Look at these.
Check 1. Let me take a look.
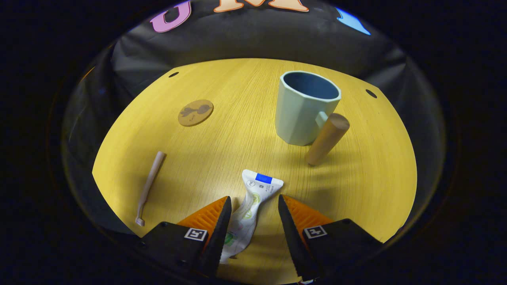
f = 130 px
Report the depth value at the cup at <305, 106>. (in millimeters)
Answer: 119 millimeters.
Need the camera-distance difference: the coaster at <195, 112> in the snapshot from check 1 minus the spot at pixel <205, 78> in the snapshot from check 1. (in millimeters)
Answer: -95 millimeters.
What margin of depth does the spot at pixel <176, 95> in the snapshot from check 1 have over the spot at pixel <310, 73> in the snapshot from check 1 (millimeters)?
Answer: 176 millimeters.
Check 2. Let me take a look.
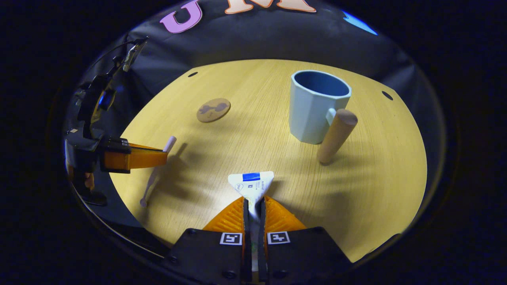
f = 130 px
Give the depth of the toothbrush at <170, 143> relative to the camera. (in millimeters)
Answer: 200 millimeters.
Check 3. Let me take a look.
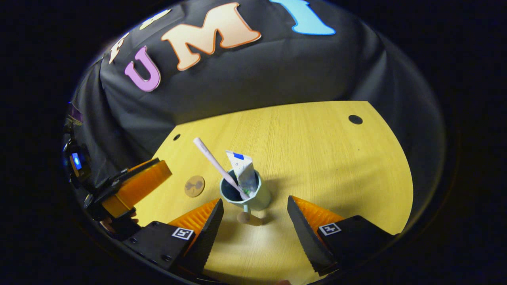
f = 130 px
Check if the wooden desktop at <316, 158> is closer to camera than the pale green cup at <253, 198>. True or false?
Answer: False.
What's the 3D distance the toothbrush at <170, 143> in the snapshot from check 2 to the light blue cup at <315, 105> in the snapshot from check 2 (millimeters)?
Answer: 240 millimeters.
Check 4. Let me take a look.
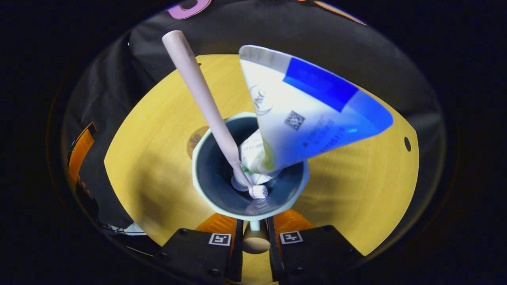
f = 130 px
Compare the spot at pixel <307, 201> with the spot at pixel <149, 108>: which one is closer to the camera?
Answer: The spot at pixel <307, 201>.
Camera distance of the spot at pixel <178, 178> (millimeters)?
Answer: 197 millimeters.
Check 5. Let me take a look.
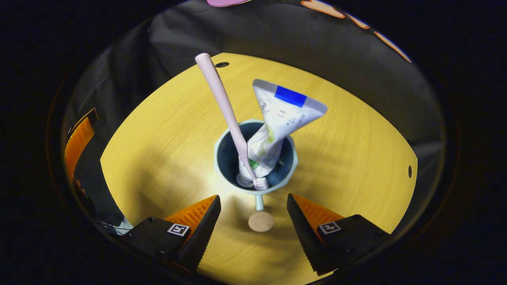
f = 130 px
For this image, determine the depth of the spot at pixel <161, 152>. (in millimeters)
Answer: 217 millimeters.
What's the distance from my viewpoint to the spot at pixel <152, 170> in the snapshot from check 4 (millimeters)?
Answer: 200 millimeters.
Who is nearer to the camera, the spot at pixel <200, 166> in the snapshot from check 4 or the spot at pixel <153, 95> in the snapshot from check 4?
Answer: The spot at pixel <200, 166> in the snapshot from check 4.
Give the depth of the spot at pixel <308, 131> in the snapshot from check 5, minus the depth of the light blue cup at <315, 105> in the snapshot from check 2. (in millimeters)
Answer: 122 millimeters.
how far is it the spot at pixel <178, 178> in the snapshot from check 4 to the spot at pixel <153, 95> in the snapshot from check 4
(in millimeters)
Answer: 359 millimeters.
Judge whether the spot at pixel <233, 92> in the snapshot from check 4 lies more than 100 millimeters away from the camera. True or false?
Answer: True.
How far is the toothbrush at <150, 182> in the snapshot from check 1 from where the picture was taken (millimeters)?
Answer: 166 millimeters.
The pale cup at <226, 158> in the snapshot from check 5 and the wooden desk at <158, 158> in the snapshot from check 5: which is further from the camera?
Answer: The wooden desk.
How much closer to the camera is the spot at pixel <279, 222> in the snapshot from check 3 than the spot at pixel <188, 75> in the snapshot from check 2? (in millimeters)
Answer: 285 millimeters.
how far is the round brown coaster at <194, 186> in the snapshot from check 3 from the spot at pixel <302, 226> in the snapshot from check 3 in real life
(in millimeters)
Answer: 336 millimeters.
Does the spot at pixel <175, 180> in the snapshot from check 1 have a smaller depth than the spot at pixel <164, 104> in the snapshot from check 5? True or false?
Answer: True.
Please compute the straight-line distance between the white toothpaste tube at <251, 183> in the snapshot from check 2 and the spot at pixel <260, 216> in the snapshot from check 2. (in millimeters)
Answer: 41 millimeters.
